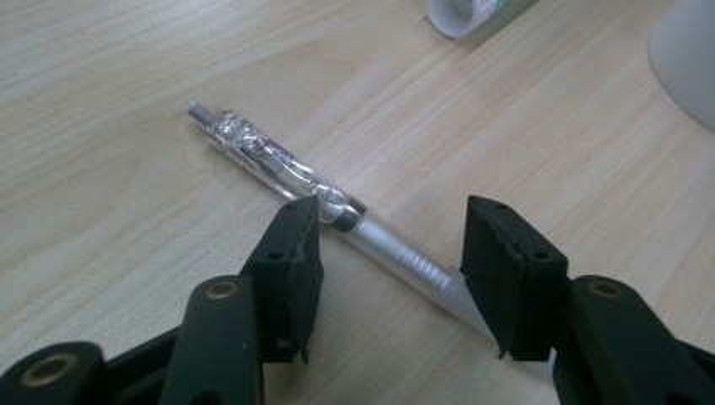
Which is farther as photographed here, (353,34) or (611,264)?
(353,34)

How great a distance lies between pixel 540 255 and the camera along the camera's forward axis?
2.78 inches

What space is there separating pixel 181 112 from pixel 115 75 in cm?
2.7

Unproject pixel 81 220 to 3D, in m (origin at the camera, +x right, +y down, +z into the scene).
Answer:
(-0.081, 0.005, 0.107)

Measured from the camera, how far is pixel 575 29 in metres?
0.169

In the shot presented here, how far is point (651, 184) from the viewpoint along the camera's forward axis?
0.463 ft

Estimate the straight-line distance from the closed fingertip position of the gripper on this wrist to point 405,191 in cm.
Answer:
1.7

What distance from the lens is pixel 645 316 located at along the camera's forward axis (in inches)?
2.28

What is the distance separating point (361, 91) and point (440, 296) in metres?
0.079

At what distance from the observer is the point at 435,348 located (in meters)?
0.108

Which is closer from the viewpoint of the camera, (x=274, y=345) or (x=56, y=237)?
(x=274, y=345)

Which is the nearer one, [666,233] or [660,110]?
[666,233]

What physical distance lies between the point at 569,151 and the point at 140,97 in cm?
15.8

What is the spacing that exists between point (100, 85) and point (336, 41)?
0.085m

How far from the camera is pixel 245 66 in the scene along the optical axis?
134 millimetres

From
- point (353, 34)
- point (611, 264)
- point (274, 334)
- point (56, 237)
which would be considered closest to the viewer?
point (274, 334)

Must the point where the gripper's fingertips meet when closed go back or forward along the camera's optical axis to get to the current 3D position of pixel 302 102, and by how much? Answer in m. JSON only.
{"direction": "forward", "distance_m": 0.019}

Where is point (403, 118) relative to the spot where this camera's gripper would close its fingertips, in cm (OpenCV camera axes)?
(0.7, -3.8, 2.2)

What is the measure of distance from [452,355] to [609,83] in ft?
0.448

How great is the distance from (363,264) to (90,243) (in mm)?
80

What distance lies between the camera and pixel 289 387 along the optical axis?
9.8cm

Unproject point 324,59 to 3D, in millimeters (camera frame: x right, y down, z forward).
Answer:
(-13, -55, 141)

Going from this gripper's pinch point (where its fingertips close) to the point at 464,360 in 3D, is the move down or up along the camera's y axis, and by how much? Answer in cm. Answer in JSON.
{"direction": "down", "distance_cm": 3.9}

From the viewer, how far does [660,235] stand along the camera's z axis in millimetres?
133

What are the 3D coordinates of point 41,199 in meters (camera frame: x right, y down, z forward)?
(-0.093, -0.001, 0.107)

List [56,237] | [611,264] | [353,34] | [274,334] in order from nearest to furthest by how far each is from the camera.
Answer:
1. [274,334]
2. [56,237]
3. [611,264]
4. [353,34]

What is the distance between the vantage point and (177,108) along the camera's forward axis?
12.4 cm
